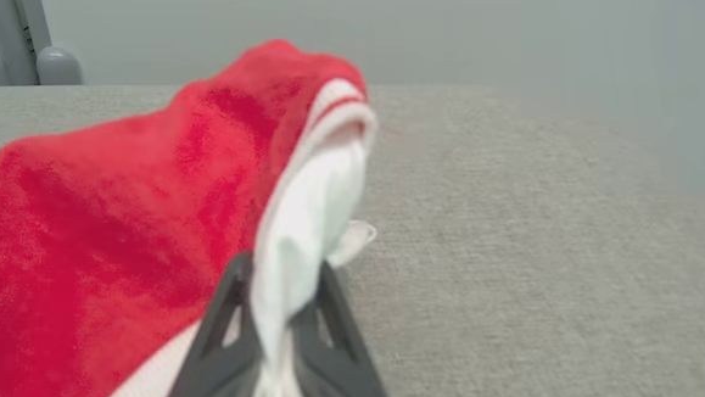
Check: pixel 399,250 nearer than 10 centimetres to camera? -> nope
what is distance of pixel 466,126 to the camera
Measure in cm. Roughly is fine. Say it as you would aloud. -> thirty-one centimetres
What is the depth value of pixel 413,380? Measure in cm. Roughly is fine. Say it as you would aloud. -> nineteen centimetres
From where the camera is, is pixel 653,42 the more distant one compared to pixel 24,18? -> yep
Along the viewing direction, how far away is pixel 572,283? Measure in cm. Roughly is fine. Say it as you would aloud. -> twenty-three centimetres
